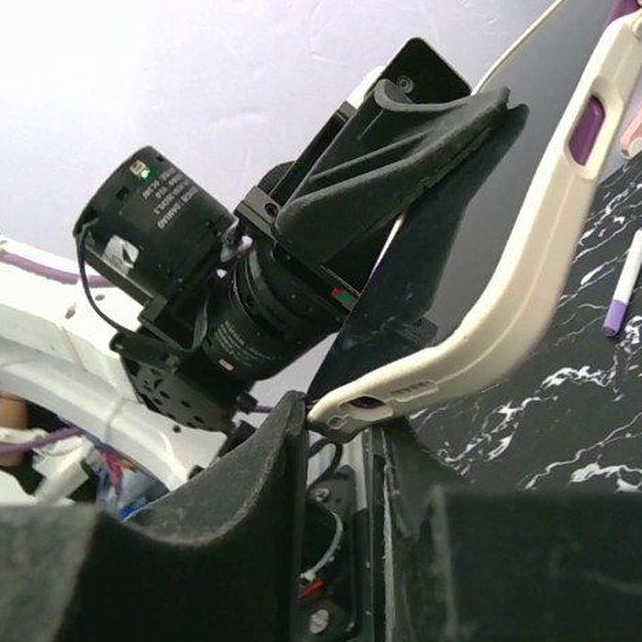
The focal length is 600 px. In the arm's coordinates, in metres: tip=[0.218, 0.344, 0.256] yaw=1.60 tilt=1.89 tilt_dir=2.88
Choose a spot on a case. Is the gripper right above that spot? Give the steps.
Case: at (530, 261)
Going straight down, the gripper lands: below the picture
Offset right in the picture ≈ 0.057 m
Offset up in the picture ≈ -0.040 m (measured in the arm's xy plane; from this camera angle, the point appears above the landing spot)
Picture right, in the arm's axes = (cos(yaw), sin(yaw)) = (cos(1.60), sin(1.60)) = (-0.029, 1.000)
Picture up, in the arm's axes = (-sin(yaw), cos(yaw)) = (-1.000, -0.029)
Move = offset right · picture right + offset up · picture up = 0.057 · (-0.029, 1.000) + (-0.040) · (-1.000, -0.029) = (0.038, 0.058) m
New position = tip + move = (0.218, 0.344) + (0.038, 0.058) = (0.256, 0.402) m
Distance to move = √(0.038² + 0.058²) = 0.069 m
Lined up (within 0.02 m)? 0.069 ≥ 0.02, so no
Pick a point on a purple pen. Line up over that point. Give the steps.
Purple pen: at (623, 281)
Going straight down, the gripper lands: below the picture
Offset right in the picture ≈ 0.109 m
Offset up in the picture ≈ 0.340 m
Picture right, in the arm's axes = (cos(yaw), sin(yaw)) = (cos(1.60), sin(1.60)) = (-0.029, 1.000)
Picture up, in the arm's axes = (-sin(yaw), cos(yaw)) = (-1.000, -0.029)
Move = offset right · picture right + offset up · picture up = 0.109 · (-0.029, 1.000) + 0.340 · (-1.000, -0.029) = (-0.343, 0.099) m
New position = tip + move = (0.218, 0.344) + (-0.343, 0.099) = (-0.125, 0.443) m
Distance to move = √((-0.343)² + 0.099²) = 0.357 m
Lined up before the move (within 0.02 m)? 0.357 ≥ 0.02, so no
